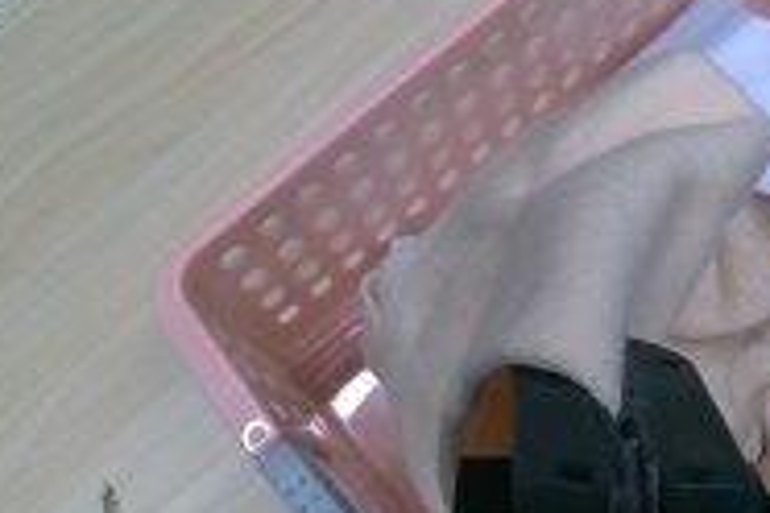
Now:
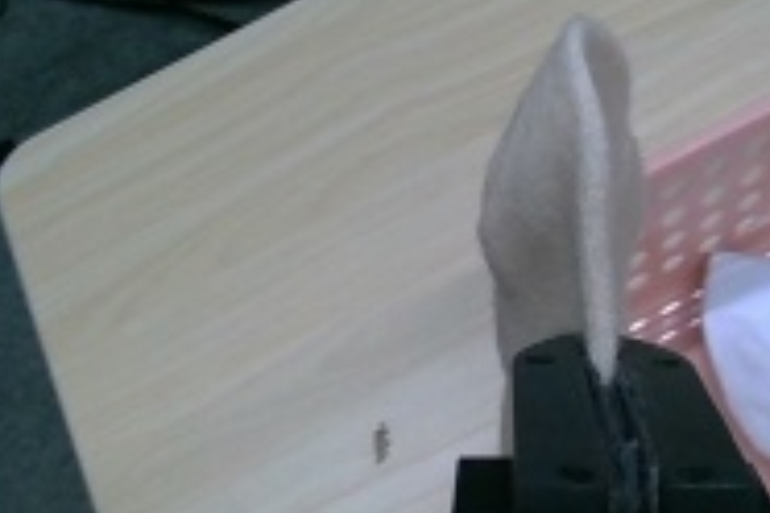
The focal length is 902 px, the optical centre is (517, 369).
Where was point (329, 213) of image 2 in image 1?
[9, 278]
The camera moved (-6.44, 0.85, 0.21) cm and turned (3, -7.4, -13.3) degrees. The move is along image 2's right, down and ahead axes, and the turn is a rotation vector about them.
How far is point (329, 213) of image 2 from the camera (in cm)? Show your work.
Match in image 1: (9, 278)
Lens distortion: small
With the camera's turn undone = (9, 278) rotated by (-3, 7.4, 13.3) degrees = (181, 235)
Shift in x = 181 - 329 = -148 px
Pixels from centre = 181 - 517 = -336 px
Depth = (focal length * move right - pixels from centre * move ahead) / shift = (902 * (-6.44) - (-336) * 0.21) / (-148) = (-5808.88 - (-70.56)) / (-148) = -5738.32 / (-148) = 38.8 cm
